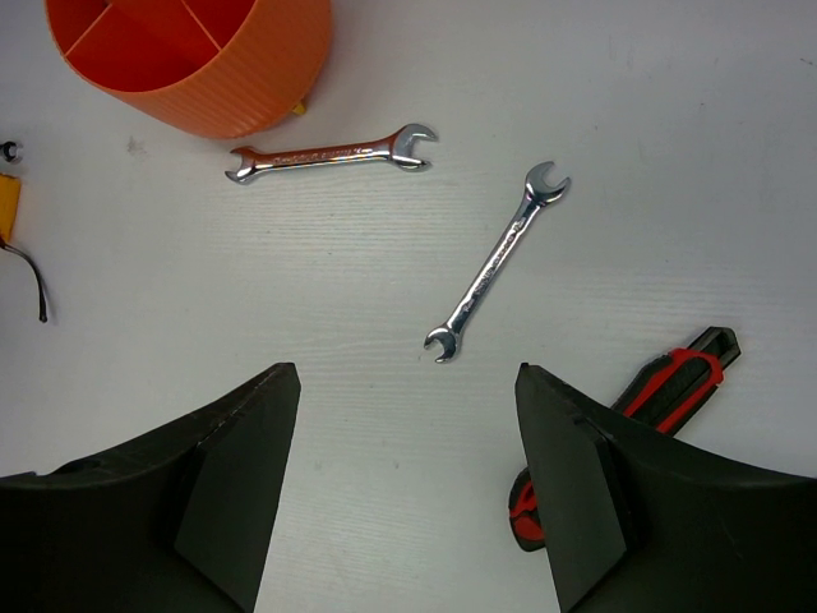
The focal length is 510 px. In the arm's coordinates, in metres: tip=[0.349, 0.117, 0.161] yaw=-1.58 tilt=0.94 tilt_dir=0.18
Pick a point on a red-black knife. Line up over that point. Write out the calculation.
Red-black knife: at (664, 390)
Where the gripper would land: (477, 355)
Gap right in the picture ≈ 0.099 m
Gap up in the picture ≈ -0.018 m
Picture right, in the arm's axes = (cos(yaw), sin(yaw)) = (cos(-1.58), sin(-1.58)) = (-0.009, -1.000)
Picture up, in the arm's axes = (-sin(yaw), cos(yaw)) = (1.000, -0.009)
Move = gap right · picture right + gap up · picture up = 0.099 · (-0.009, -1.000) + (-0.018) · (1.000, -0.009) = (-0.019, -0.099) m
New position = tip + move = (0.349, 0.117) + (-0.019, -0.099) = (0.330, 0.018) m
Length of the move = √((-0.019)² + (-0.099)²) = 0.101 m
Lined up already (within 0.02 m)? 0.101 ≥ 0.02, so no
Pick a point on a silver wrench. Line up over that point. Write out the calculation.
Silver wrench: at (329, 151)
Where the gripper would land: (477, 355)
Gap right in the picture ≈ -0.094 m
Gap up in the picture ≈ 0.134 m
Picture right, in the arm's axes = (cos(yaw), sin(yaw)) = (cos(-1.58), sin(-1.58)) = (-0.009, -1.000)
Picture up, in the arm's axes = (-sin(yaw), cos(yaw)) = (1.000, -0.009)
Move = gap right · picture right + gap up · picture up = -0.094 · (-0.009, -1.000) + 0.134 · (1.000, -0.009) = (0.135, 0.093) m
New position = tip + move = (0.349, 0.117) + (0.135, 0.093) = (0.484, 0.210) m
Length of the move = √(0.135² + 0.093²) = 0.164 m
Lined up already (within 0.02 m)? 0.164 ≥ 0.02, so no
